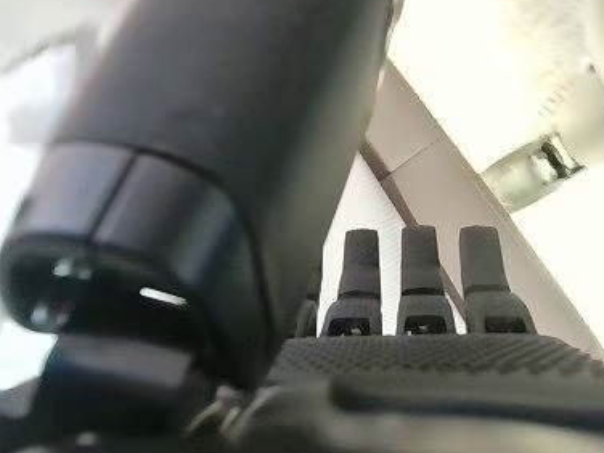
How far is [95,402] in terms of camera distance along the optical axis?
0.184 ft

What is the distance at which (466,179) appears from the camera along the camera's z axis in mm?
442

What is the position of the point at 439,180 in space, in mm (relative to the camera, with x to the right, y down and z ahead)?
(131, -44, 449)

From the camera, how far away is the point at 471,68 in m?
0.585

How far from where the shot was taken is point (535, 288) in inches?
16.77

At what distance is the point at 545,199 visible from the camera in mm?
560

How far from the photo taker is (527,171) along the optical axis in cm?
54.3

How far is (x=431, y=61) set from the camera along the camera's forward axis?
1.985 feet

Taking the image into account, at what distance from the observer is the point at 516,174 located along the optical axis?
550 millimetres

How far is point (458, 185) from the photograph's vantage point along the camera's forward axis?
1.455 feet
